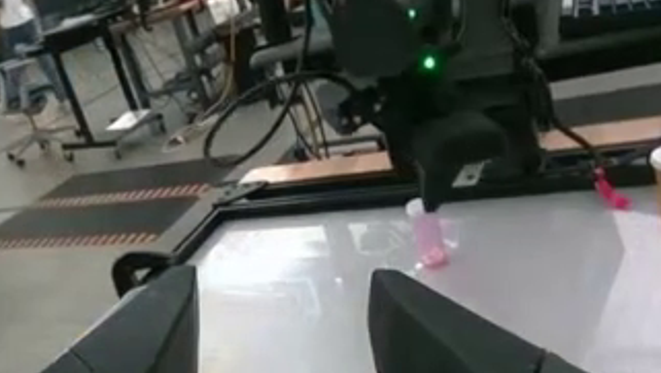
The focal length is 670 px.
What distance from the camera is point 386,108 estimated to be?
1.776 feet

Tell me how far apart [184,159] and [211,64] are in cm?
107.6

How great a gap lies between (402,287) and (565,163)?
69.1 centimetres

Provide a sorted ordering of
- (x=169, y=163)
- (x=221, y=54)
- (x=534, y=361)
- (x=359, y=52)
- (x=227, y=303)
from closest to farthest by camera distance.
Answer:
1. (x=534, y=361)
2. (x=359, y=52)
3. (x=227, y=303)
4. (x=169, y=163)
5. (x=221, y=54)

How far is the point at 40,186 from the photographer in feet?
14.029

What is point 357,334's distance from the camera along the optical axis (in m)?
0.591

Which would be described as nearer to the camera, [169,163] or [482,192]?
[482,192]

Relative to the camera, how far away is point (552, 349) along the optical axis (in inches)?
20.43

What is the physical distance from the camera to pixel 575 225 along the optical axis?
2.193 ft

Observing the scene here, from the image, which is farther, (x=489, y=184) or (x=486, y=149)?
(x=489, y=184)

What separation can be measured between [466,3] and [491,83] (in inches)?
3.25

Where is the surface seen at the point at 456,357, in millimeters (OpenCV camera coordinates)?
(14, 19, 78)

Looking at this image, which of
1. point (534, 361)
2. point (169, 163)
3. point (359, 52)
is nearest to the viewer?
point (534, 361)

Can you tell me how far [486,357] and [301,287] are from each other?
2.022 ft

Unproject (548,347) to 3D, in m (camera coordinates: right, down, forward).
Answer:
(0.157, 0.118, 0.522)

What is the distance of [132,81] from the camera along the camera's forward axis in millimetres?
4709

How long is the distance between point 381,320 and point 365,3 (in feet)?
1.255

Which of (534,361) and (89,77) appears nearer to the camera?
(534,361)

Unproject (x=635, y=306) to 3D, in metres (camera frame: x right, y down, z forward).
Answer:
(0.226, 0.090, 0.542)

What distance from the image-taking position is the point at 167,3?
4802 mm

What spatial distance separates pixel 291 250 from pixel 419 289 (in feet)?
2.195

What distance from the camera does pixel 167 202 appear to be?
11.139 feet

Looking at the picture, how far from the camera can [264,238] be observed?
2.661 feet
